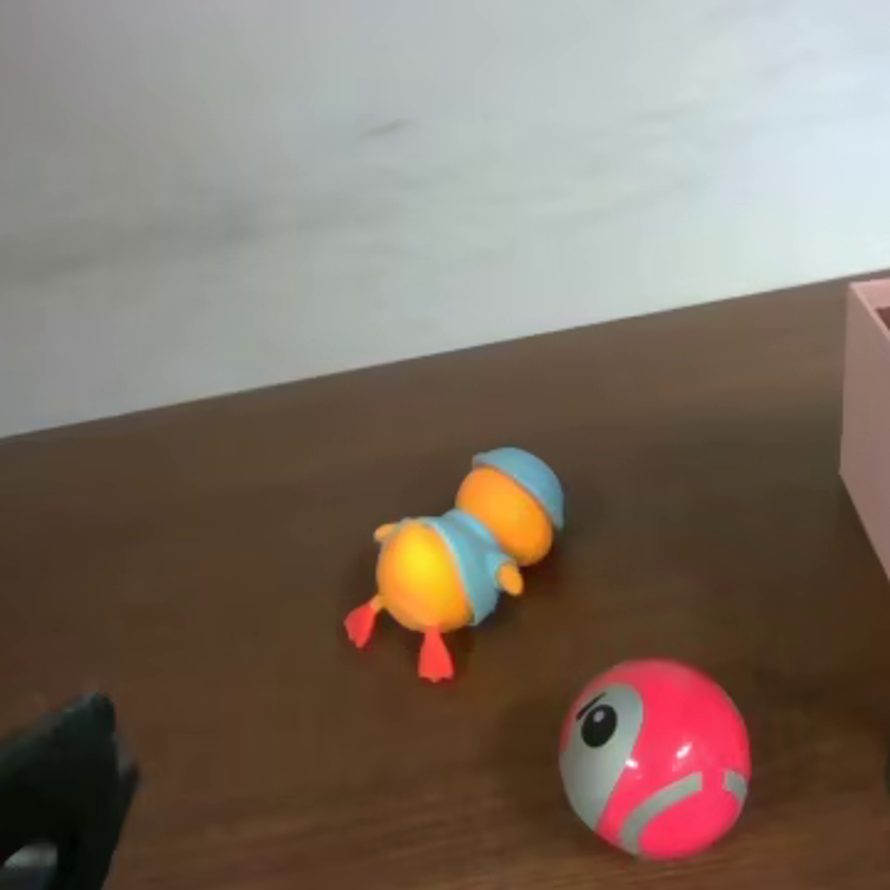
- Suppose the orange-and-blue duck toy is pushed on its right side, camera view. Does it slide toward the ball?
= no
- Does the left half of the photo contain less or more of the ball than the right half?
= less
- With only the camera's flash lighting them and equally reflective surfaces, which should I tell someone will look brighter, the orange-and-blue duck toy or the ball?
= the ball
